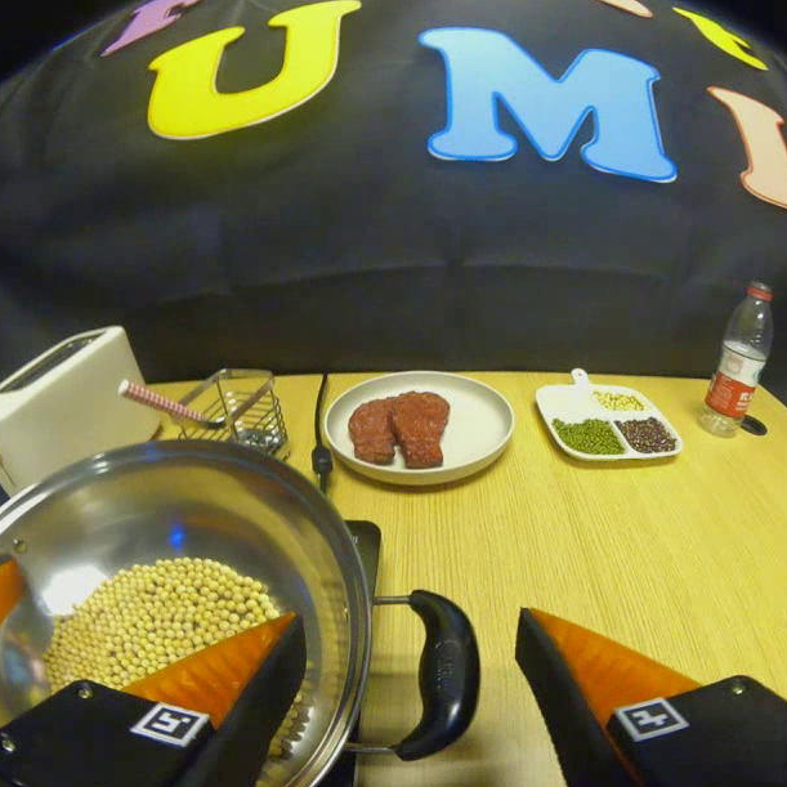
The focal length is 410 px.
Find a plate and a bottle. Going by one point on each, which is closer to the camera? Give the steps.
Plate: pixel (481, 411), depth: about 47.5 cm
Bottle: pixel (749, 330), depth: about 34.0 cm
Comparison: 34.0 < 47.5
Closer to the camera: bottle
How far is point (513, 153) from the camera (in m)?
0.384
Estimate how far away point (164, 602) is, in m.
0.216
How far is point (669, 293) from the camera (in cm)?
47.5
